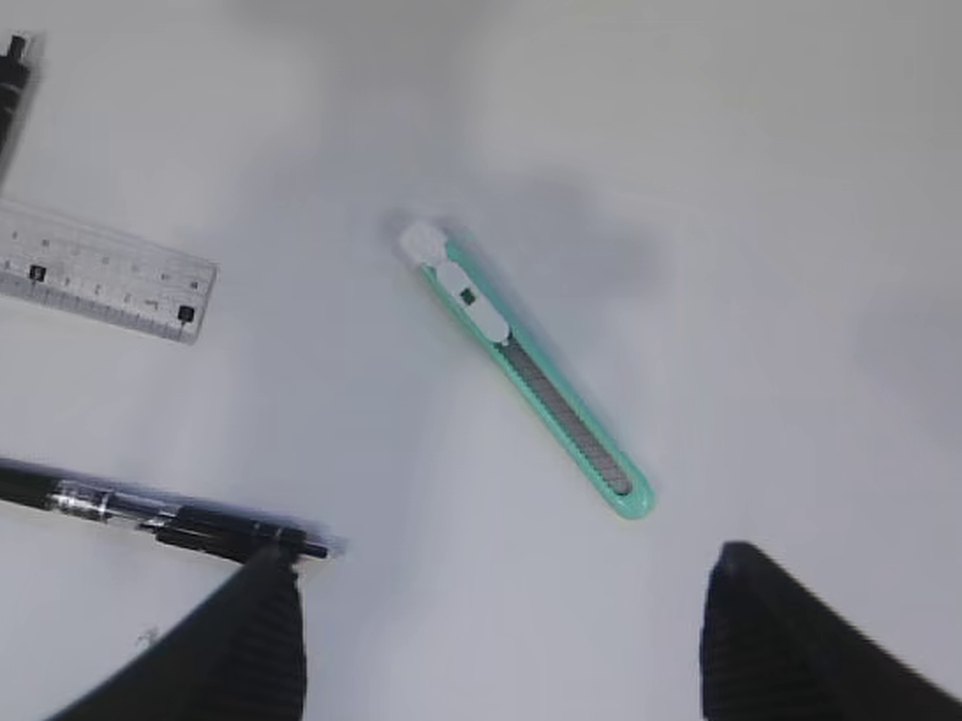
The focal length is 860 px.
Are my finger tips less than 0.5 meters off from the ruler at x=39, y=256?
yes
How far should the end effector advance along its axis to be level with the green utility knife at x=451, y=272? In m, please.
Measured along the approach axis, the fingertips are short of the green utility knife at x=451, y=272 by 0.186 meters.
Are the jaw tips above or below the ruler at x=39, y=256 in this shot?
The jaw tips appear below the ruler at x=39, y=256 in the shot.
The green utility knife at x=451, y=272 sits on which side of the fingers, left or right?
For alignment with the green utility knife at x=451, y=272, the direction of travel is left.
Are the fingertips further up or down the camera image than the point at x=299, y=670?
In the camera image, the fingertips appear further up.
